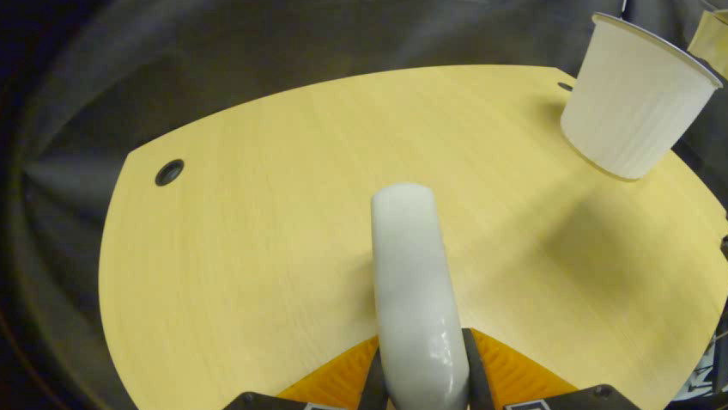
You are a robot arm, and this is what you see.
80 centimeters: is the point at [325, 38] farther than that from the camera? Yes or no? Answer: No
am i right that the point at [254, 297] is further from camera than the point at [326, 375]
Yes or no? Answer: Yes
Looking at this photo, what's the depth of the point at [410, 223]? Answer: 13.9 centimeters
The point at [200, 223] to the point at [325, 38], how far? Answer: 42.1 centimeters
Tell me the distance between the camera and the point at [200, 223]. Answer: 30.9 centimeters
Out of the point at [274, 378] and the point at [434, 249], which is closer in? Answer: The point at [434, 249]
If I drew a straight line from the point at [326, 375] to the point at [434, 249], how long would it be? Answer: 8.5 centimeters
